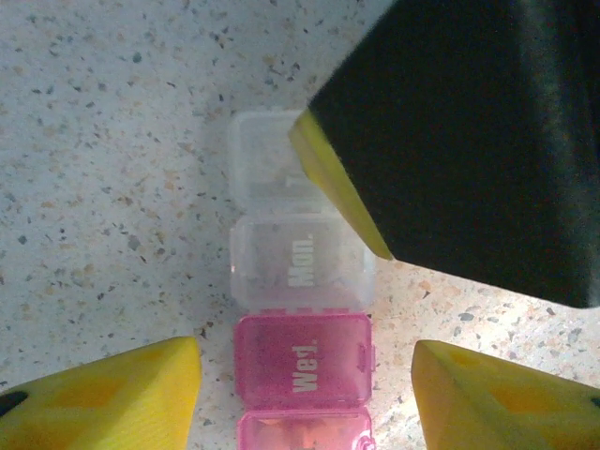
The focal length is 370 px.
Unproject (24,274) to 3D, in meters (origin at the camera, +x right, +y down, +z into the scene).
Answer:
(-0.096, 0.017, 0.127)

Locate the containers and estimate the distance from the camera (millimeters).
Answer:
(300,272), 112 millimeters

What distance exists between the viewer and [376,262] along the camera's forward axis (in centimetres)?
12.5

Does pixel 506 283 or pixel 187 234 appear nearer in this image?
pixel 506 283

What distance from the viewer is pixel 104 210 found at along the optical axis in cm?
12.5

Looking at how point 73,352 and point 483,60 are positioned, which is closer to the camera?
point 483,60

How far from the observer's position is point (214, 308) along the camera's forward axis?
127 mm

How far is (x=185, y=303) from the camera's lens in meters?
0.127

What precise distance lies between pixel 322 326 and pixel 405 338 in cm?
4.1

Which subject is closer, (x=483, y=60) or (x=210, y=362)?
(x=483, y=60)

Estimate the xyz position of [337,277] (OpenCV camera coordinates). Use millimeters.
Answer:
(11, 16, 113)

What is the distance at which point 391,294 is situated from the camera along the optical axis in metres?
0.126

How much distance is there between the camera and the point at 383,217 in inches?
2.62

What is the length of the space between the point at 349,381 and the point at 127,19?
136mm

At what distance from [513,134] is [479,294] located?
0.101 m

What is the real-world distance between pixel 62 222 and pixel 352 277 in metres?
0.101

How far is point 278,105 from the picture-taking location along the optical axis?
12.3 cm

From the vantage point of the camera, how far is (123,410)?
0.060 metres
